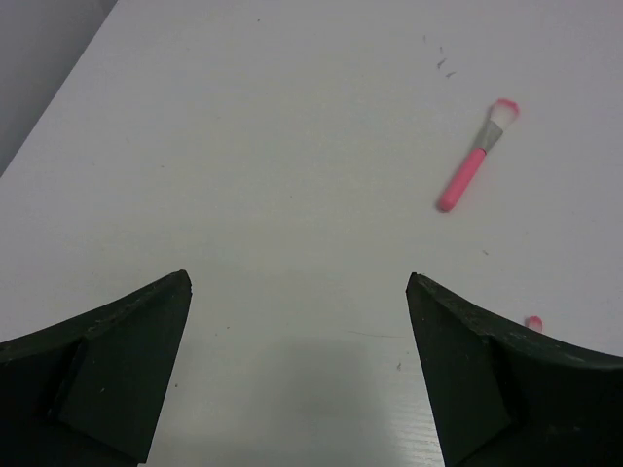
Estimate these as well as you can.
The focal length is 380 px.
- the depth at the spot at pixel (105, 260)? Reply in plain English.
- Measured from the camera, the spot at pixel (105, 260) is 25.2 centimetres away.
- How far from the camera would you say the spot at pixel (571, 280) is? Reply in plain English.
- The spot at pixel (571, 280) is at a depth of 22.8 centimetres.
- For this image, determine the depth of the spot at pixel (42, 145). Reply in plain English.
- The range from the camera to the spot at pixel (42, 145) is 31.4 centimetres.
